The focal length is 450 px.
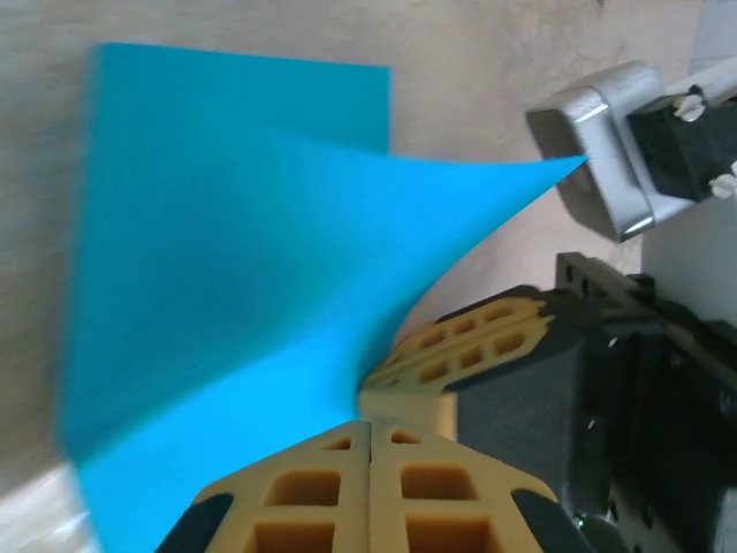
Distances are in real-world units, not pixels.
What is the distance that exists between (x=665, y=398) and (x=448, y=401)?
57 mm

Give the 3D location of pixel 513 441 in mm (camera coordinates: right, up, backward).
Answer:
(41, -46, -122)

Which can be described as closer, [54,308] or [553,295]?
[54,308]

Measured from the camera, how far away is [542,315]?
0.14 m

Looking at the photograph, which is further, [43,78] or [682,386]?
[682,386]

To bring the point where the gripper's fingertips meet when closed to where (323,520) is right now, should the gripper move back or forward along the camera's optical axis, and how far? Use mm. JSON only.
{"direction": "back", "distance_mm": 35}

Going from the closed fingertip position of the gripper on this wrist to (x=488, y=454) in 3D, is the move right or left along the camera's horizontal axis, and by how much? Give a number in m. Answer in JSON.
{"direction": "right", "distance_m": 0.034}

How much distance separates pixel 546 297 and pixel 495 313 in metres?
0.02

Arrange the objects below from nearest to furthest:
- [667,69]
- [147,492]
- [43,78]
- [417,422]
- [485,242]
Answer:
[43,78], [147,492], [417,422], [485,242], [667,69]

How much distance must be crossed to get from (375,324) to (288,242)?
48 mm

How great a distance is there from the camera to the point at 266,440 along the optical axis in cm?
12.2

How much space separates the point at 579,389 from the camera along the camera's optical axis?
118mm

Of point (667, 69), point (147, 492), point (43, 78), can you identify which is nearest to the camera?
point (43, 78)

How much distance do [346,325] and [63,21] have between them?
96 millimetres

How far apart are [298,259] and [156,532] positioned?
72 millimetres

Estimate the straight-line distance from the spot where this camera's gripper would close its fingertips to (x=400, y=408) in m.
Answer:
0.04

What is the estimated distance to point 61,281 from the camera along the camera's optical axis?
7.7 cm

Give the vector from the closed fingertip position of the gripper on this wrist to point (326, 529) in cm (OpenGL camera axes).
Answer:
(-0.6, 0.1, 3.5)

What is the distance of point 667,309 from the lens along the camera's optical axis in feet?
0.43

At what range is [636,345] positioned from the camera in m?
0.12

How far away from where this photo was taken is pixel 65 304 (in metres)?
0.08

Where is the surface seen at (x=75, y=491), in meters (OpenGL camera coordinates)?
(-0.056, -0.042, -0.086)

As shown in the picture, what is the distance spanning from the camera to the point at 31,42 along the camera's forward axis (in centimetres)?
6.8

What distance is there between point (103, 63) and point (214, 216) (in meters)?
0.03

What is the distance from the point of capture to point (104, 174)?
0.257 feet

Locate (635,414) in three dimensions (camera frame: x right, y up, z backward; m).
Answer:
(0.074, -0.038, -0.122)

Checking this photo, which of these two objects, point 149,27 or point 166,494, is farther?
point 166,494
